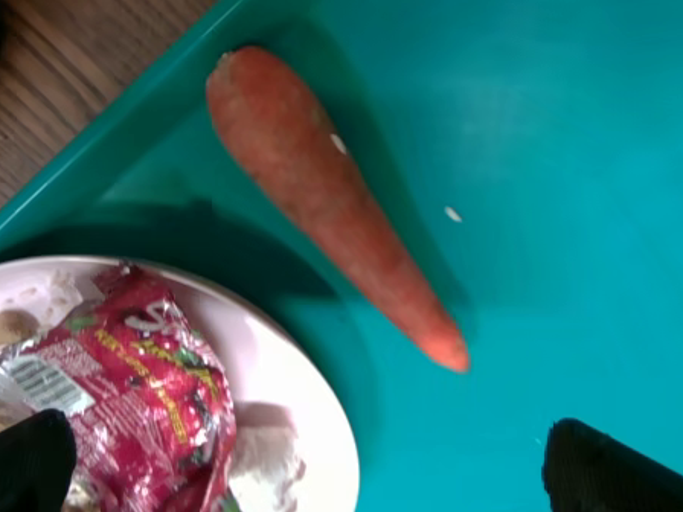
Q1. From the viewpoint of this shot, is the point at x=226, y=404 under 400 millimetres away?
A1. Yes

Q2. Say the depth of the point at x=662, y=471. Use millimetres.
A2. Around 73 millimetres.

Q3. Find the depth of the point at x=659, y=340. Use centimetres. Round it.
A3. 19 centimetres or so.

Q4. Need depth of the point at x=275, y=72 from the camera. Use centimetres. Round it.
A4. Its depth is about 13 centimetres.

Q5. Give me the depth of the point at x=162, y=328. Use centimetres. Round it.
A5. The point at x=162, y=328 sits about 16 centimetres away.

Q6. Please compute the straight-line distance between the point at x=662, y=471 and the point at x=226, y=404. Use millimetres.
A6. approx 131 millimetres

